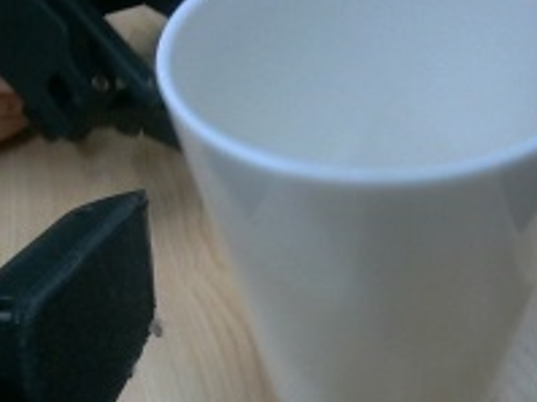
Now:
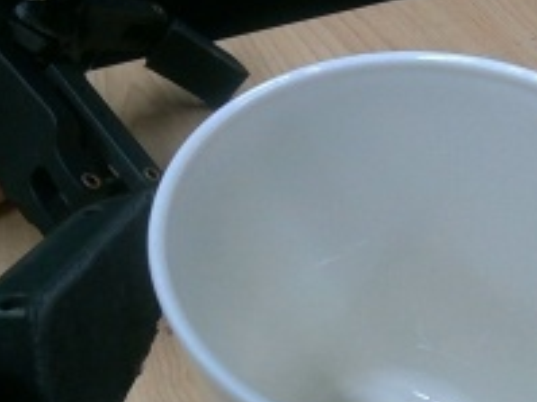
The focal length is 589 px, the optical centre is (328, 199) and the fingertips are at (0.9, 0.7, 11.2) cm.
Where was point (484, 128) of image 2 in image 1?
[440, 4]
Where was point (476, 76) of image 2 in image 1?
out of view
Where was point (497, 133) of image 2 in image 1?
[451, 8]
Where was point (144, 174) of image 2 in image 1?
[148, 84]
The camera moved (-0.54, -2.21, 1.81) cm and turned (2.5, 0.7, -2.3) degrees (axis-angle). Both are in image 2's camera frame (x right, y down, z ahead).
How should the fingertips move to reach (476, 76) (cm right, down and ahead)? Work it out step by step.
Same point in image 1: out of view, so can't triangulate
Depth by eye ≈ 9.3 cm
Right of the camera = (x − centre x) × depth / focal length = (476 − 328) × 9.3 / 589 = 2.3 cm
Down from the camera = (y − centre y) × depth / focal length = (76 − 199) × 9.3 / 589 = -1.9 cm
Offset = (right, down, depth) − fingertips = (2.3, -1.9, 9.3) − (0.9, 0.7, 11.2) = (1.4, -2.6, -1.9) cm
Between the fingers? no
